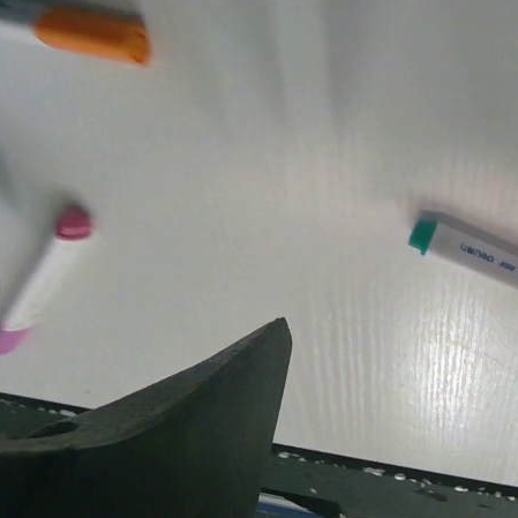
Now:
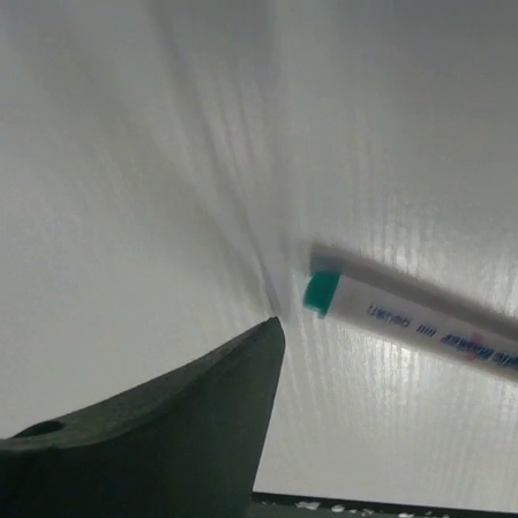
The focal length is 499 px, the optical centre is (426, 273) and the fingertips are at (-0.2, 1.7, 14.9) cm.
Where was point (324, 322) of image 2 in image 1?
[423, 257]
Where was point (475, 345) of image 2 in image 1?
out of view
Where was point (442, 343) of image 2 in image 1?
out of view
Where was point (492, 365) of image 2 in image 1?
out of view
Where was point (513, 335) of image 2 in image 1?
out of view
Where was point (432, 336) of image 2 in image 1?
[512, 270]
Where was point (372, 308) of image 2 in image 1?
[463, 245]
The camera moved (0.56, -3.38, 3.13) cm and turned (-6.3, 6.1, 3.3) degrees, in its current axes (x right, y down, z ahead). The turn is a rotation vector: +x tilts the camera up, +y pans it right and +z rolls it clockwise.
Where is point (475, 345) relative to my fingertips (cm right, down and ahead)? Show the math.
In image 1: out of view, so can't triangulate
Depth by eye ≈ 14.1 cm
Right of the camera = (x − centre x) × depth ÷ focal length = (475 − 426) × 14.1 ÷ 499 = 1.4 cm
Down from the camera = (y − centre y) × depth ÷ focal length = (345 − 273) × 14.1 ÷ 499 = 2.0 cm
Offset = (right, down, depth) − fingertips = (1.4, 2.0, 14.1) − (-0.2, 1.7, 14.9) = (1.6, 0.3, -0.8) cm
Between the fingers? yes
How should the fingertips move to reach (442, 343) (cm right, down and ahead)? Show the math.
In image 1: out of view, so can't triangulate
Depth by eye ≈ 13.8 cm
Right of the camera = (x − centre x) × depth ÷ focal length = (442 − 426) × 13.8 ÷ 499 = 0.4 cm
Down from the camera = (y − centre y) × depth ÷ focal length = (343 − 273) × 13.8 ÷ 499 = 1.9 cm
Offset = (right, down, depth) − fingertips = (0.4, 1.9, 13.8) − (-0.2, 1.7, 14.9) = (0.6, 0.2, -1.1) cm
Between the fingers? yes
